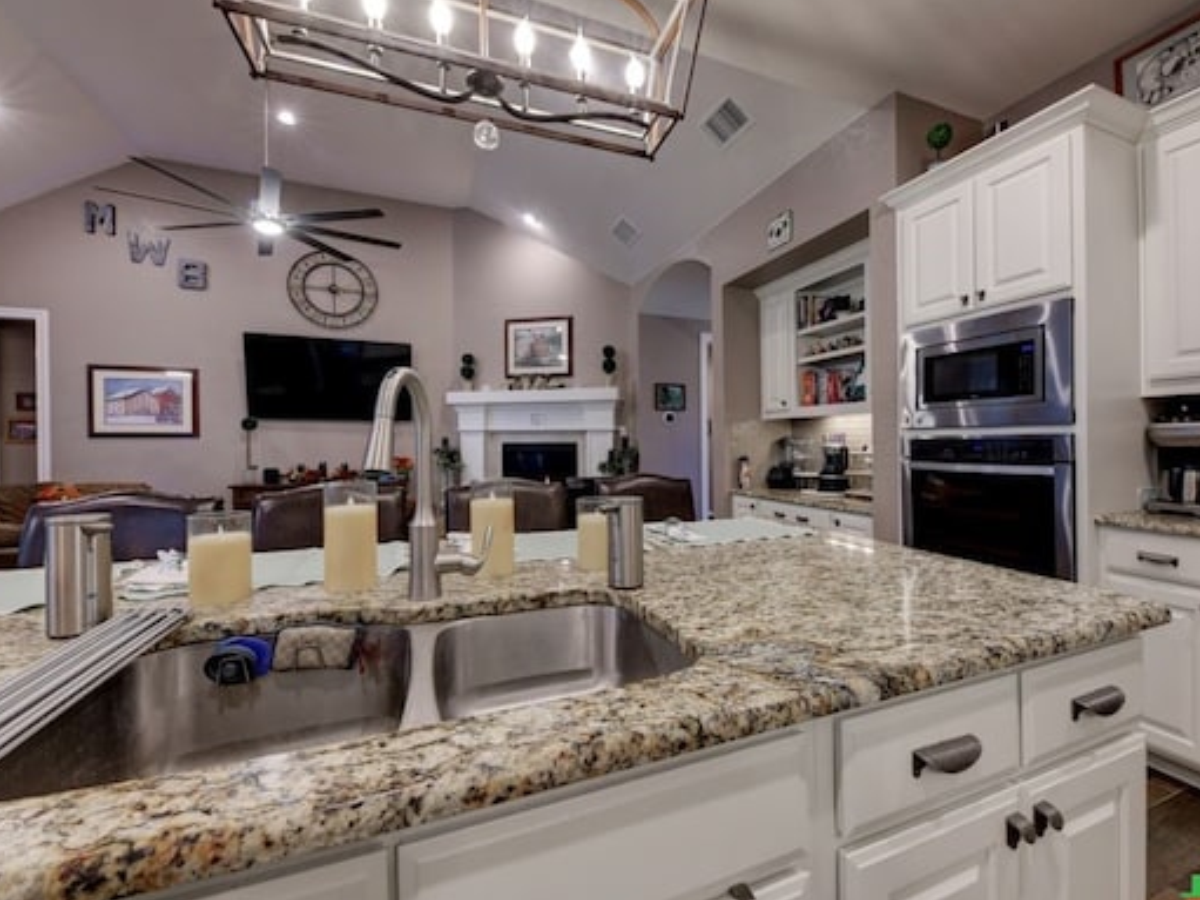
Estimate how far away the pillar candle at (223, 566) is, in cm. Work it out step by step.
Endpoints: (220, 532), (220, 609)
True span ≈ 13.7 cm
Apparent span = 609 − 532 = 77 px
Focal length ≈ 590 px
Distance = focal length × true span ÷ apparent span = 590 × 13.7 ÷ 77 = 105.0 cm
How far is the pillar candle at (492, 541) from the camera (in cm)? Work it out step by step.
Endpoints: (491, 496), (495, 577)
True span ≈ 17.1 cm
Apparent span = √((495 − 491)² + (577 − 496)²) = 81 px
Distance = focal length × true span ÷ apparent span = 590 × 17.1 ÷ 81 = 124.6 cm
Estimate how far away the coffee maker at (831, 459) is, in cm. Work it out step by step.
Endpoints: (833, 434), (833, 492)
True span ≈ 35.9 cm
Apparent span = 492 − 434 = 58 px
Distance = focal length × true span ÷ apparent span = 590 × 35.9 ÷ 58 = 365.2 cm
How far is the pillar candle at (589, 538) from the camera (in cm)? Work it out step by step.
Endpoints: (592, 511), (591, 571)
True span ≈ 12.9 cm
Apparent span = √((592 − 591)² + (571 − 511)²) = 60 px
Distance = focal length × true span ÷ apparent span = 590 × 12.9 ÷ 60 = 126.8 cm
